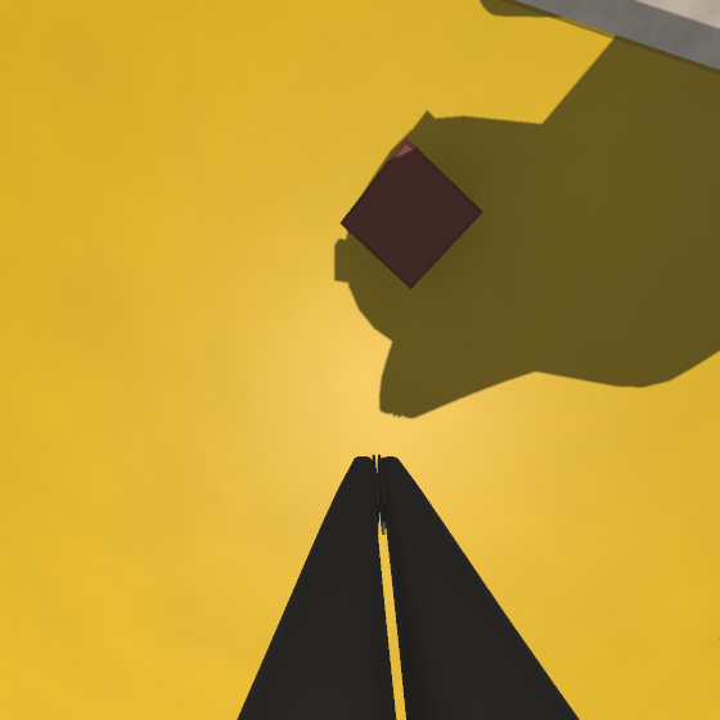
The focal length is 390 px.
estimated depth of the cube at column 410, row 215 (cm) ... 10.8
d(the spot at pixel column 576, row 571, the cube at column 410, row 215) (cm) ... 16.4
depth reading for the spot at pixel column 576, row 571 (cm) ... 16.7
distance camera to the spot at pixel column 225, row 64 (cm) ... 13.2
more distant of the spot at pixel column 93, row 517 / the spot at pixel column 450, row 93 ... spot at pixel column 93, row 517
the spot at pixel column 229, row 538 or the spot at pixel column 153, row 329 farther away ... spot at pixel column 229, row 538
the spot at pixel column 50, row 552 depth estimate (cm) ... 23.9
